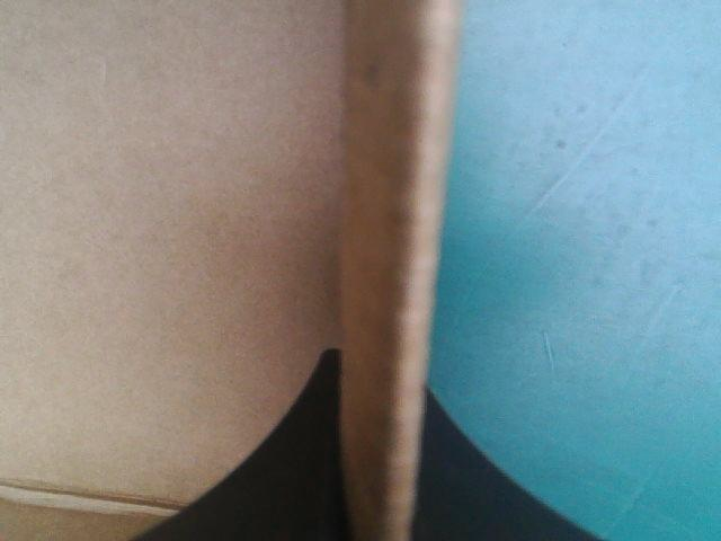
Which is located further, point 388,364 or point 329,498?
point 388,364

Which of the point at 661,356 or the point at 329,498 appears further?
the point at 661,356

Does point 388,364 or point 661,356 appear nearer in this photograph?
point 388,364

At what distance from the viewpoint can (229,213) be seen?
0.15 meters

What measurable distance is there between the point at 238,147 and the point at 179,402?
3.24 inches

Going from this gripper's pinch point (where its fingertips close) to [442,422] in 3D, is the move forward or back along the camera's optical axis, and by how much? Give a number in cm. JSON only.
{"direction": "back", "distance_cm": 3.3}

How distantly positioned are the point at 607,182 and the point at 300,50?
0.08 metres

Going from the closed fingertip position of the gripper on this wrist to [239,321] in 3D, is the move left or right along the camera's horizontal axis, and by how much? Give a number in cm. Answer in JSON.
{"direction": "left", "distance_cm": 3.6}

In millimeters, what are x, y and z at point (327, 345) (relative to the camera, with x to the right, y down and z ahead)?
(-9, 30, 164)

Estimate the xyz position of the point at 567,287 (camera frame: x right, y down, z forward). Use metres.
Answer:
(0.055, 0.012, 0.149)

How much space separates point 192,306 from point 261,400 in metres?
0.04

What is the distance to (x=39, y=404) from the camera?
0.18 m

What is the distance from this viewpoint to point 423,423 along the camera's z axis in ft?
0.29

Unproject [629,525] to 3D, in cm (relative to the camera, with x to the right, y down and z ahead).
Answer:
(7.9, 8.3, 16.5)

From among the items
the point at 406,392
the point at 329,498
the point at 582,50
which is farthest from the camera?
the point at 582,50

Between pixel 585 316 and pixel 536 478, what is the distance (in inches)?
2.05

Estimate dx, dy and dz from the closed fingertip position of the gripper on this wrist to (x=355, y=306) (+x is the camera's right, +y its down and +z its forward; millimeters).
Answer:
(-2, -14, 38)

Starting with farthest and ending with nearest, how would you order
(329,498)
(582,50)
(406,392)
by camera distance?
1. (582,50)
2. (406,392)
3. (329,498)

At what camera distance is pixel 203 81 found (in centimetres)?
14.2

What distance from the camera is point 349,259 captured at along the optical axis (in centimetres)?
15.6

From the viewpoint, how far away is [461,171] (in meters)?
0.14

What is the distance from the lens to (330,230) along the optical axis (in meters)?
0.15

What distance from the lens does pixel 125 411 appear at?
177mm

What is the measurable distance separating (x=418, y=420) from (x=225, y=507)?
35mm

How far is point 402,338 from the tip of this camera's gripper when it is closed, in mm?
40

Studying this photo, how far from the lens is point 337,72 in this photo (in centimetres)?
13.6

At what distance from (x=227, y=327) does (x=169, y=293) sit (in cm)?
1.9
